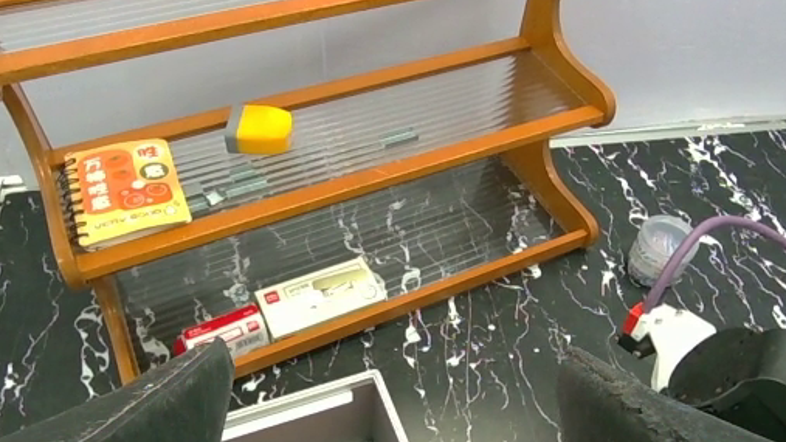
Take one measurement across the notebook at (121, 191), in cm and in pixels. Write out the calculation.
Real span ≈ 8.0 cm
Edges: (68, 204), (175, 178)
Span in pixels = √((175 − 68)² + (204 − 178)²) = 110 px
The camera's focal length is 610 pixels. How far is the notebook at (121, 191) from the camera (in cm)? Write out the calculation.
Depth = focal length × real span / span in pixels = 610 × 8.0 / 110 = 44.4 cm
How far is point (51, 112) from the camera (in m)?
0.65
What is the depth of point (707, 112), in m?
0.83
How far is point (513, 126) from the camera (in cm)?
54.8
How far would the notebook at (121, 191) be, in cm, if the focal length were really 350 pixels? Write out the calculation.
Depth = focal length × real span / span in pixels = 350 × 8.0 / 110 = 25.5 cm
